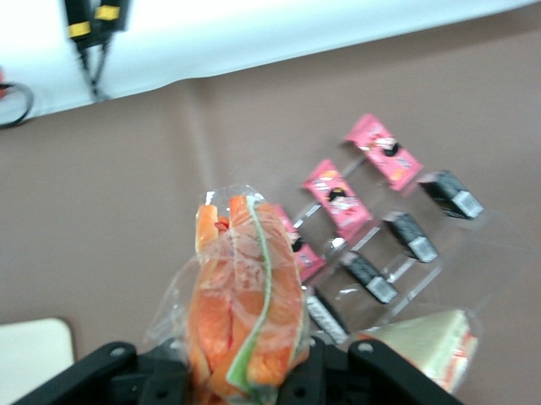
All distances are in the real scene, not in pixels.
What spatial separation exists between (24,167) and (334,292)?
60.2 cm

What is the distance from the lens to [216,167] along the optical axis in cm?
57.9

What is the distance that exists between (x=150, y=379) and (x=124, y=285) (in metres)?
0.552

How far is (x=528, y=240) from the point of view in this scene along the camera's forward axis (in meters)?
0.563

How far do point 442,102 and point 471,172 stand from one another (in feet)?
0.440

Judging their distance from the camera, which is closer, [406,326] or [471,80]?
[406,326]

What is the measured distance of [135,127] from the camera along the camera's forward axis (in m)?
0.585

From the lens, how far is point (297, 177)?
0.575 meters

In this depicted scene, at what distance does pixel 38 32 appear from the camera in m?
0.541

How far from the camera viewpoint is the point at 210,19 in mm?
540

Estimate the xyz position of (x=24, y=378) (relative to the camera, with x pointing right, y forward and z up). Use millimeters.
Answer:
(-438, 569, -309)

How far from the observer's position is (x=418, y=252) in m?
0.426

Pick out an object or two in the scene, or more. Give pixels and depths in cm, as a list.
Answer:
- sandwich (245, 291): 10.9 cm
- tray (25, 354): 57.0 cm

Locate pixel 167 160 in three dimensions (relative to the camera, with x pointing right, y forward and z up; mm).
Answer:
(-190, 582, 76)

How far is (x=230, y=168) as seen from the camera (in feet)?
1.898

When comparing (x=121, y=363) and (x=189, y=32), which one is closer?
(x=121, y=363)

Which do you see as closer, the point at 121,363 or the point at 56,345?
the point at 121,363

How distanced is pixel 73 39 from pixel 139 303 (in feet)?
1.480
